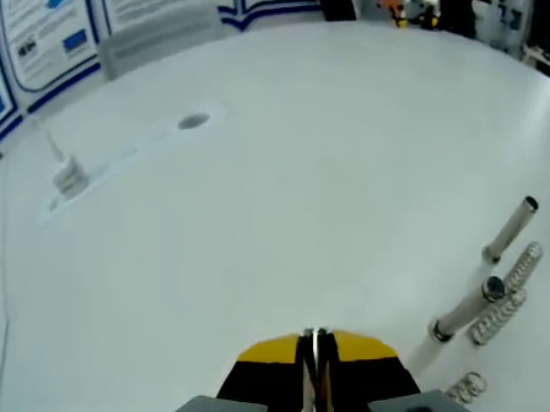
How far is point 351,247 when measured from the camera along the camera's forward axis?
0.534ft

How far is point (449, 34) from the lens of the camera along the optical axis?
0.894 meters

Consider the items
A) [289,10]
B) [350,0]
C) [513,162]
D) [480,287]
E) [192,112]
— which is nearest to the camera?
[480,287]

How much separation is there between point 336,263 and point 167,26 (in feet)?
2.887

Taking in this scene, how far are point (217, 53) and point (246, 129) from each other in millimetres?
453

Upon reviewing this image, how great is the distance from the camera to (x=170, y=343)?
13.1cm

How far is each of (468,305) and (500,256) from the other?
96 mm

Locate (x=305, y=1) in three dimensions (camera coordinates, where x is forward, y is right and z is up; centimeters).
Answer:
(173.4, 19.0, 176.9)

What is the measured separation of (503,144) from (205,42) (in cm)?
87.7

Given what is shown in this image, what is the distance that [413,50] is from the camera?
1.734 feet

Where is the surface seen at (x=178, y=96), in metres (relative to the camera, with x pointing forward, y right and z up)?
(0.386, -0.164, 0.181)

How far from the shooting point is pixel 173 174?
23.6cm

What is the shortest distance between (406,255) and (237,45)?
0.695 meters

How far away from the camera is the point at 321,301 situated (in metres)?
0.141

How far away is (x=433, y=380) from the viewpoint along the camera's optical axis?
0.096m

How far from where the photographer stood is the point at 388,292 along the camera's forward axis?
5.42 inches

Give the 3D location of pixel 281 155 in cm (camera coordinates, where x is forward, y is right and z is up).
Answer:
(23.6, 0.6, 4.7)

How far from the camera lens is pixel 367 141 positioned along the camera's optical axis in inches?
9.44

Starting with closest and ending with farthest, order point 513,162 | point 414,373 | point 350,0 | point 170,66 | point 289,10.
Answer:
1. point 414,373
2. point 513,162
3. point 170,66
4. point 350,0
5. point 289,10

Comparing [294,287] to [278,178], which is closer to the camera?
[294,287]

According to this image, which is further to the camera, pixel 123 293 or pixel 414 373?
pixel 123 293

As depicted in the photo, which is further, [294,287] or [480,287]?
[294,287]
